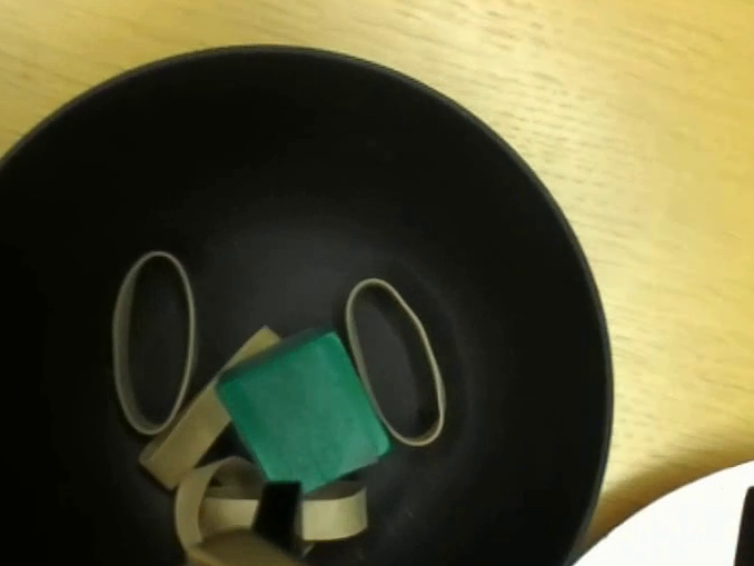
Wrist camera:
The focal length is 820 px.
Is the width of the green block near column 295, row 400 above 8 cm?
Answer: no
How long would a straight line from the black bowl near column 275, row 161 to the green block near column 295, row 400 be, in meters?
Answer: 0.069 m
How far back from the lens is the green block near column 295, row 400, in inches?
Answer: 9.0 in
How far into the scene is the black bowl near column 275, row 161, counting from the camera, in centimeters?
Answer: 23.5 cm
